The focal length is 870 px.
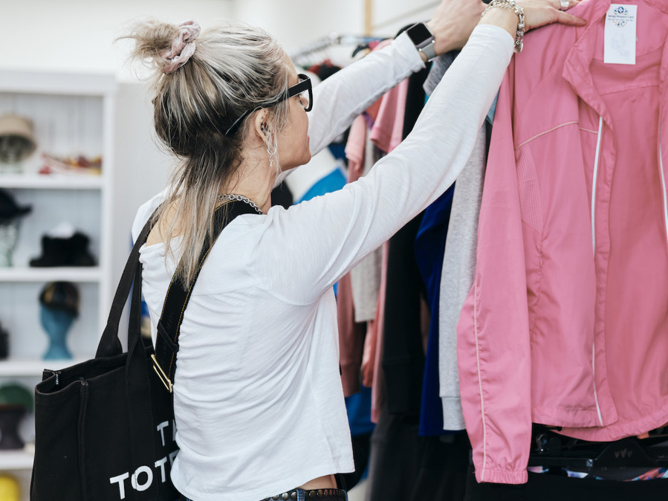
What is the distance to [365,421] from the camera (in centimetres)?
246

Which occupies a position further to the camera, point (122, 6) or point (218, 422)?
point (122, 6)

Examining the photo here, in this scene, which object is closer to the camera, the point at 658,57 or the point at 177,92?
the point at 177,92

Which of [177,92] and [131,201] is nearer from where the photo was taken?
[177,92]

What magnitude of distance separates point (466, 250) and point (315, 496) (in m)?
0.55

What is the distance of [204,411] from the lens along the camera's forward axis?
4.24ft

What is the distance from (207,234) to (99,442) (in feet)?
1.14

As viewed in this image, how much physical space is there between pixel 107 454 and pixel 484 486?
2.10 feet

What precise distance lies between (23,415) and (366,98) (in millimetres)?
2455

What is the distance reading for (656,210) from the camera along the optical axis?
63.5 inches

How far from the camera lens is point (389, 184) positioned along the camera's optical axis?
126 centimetres

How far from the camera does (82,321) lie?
145 inches

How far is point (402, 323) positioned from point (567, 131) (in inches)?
21.9

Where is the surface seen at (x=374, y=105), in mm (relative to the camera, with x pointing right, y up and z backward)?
(102, 366, -2197)

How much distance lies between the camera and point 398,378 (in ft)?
6.02

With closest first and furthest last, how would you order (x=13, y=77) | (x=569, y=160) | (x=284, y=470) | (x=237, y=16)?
(x=284, y=470)
(x=569, y=160)
(x=13, y=77)
(x=237, y=16)

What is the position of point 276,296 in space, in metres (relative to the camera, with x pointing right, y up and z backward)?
(-0.08, -0.06, -1.21)

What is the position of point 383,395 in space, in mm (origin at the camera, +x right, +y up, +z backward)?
(115, -339, -2026)

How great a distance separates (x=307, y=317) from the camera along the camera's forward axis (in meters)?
1.28

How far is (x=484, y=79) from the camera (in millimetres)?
1356

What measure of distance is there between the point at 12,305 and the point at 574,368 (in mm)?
2777

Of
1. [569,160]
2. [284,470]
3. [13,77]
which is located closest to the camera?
[284,470]

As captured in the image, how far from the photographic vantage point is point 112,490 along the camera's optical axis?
1310 mm
